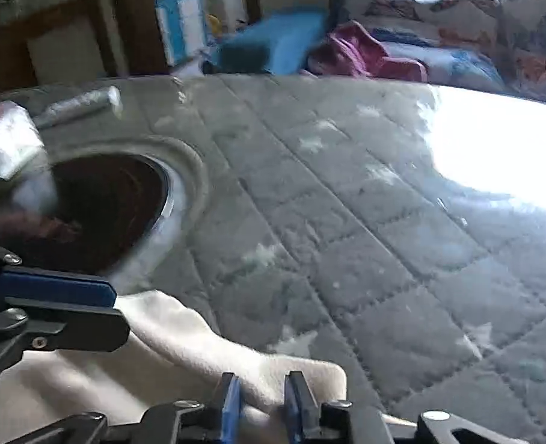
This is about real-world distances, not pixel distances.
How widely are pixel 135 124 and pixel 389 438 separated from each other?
0.460 meters

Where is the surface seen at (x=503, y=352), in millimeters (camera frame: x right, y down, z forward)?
(109, 58, 182)

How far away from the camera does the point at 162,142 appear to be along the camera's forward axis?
420 mm

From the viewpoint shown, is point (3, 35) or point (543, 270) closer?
point (543, 270)

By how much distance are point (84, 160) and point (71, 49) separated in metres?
2.420

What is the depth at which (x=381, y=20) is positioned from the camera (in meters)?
1.543

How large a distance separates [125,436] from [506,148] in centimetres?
36.1

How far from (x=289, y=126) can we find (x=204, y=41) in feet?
11.323

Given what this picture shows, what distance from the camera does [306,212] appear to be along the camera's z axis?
0.292 m

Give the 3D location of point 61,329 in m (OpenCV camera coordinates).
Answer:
(-0.082, 0.040, 0.155)

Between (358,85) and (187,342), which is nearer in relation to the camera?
(187,342)

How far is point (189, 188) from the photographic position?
33.8cm

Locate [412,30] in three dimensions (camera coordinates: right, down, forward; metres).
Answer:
(0.515, -0.720, 1.502)

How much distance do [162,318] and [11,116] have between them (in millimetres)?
371

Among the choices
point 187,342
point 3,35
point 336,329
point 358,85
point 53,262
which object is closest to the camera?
point 187,342

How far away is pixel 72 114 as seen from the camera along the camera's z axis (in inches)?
21.17

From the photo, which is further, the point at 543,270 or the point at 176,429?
the point at 543,270

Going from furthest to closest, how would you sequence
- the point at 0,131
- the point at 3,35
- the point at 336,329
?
the point at 3,35 > the point at 0,131 > the point at 336,329

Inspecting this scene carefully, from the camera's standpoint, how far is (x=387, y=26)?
5.028ft

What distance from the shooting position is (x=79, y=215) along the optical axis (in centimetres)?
33.6

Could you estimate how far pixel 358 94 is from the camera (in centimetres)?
45.9

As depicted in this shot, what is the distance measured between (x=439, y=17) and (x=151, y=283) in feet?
5.284

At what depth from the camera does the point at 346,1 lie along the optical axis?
161.8 centimetres
